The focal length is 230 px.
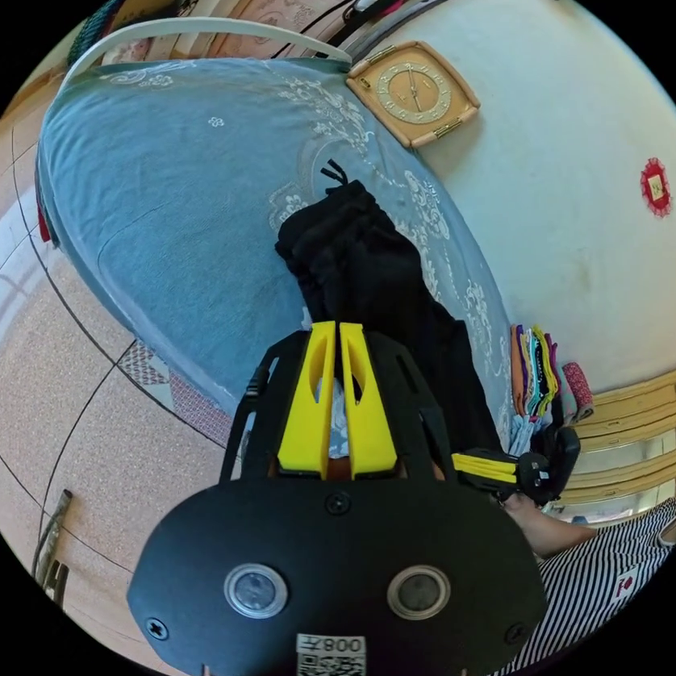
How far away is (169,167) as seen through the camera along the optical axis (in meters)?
0.20

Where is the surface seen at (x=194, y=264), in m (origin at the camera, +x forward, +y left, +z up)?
(0.225, 0.167, 0.084)

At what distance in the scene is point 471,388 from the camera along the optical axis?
2.032ft

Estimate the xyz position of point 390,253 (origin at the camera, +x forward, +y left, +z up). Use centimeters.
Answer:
(36.7, -9.1, 14.4)

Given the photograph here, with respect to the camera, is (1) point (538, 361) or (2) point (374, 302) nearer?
(2) point (374, 302)

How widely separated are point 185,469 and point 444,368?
1022mm

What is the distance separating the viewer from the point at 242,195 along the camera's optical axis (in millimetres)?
278

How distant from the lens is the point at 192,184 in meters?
0.23

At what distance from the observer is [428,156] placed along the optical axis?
940 mm

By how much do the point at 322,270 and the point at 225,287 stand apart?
0.12 m

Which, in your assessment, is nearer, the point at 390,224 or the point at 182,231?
the point at 182,231

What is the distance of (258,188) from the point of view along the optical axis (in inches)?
11.73

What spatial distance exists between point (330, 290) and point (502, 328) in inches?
56.38

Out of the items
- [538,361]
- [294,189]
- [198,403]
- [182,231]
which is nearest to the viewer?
[182,231]

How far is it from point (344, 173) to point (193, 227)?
0.40m

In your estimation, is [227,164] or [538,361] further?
[538,361]

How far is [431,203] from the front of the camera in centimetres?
80.2

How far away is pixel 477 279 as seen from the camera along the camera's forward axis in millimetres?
999

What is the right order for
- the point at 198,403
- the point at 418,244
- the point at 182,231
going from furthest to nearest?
the point at 198,403 → the point at 418,244 → the point at 182,231

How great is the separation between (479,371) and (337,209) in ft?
2.60

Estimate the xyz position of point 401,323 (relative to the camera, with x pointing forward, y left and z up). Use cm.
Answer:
(38.6, -11.0, 2.6)

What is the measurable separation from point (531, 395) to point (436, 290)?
1167 mm

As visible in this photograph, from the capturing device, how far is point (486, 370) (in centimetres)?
85.0
